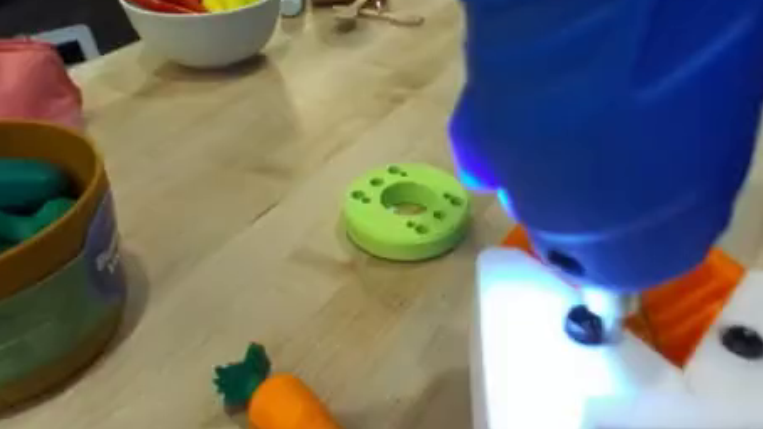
### Quick check: width of the green disc at (407, 201)? I need it in centimeters.
About 8.4 cm.

### Let me know the depth of the white bowl at (205, 41). I need it in centimeters.
About 56.1 cm.

### Is the green disc at (407, 201) nearer the camera than the olive-green bucket at (19, 318), or is it the reverse?
The olive-green bucket.

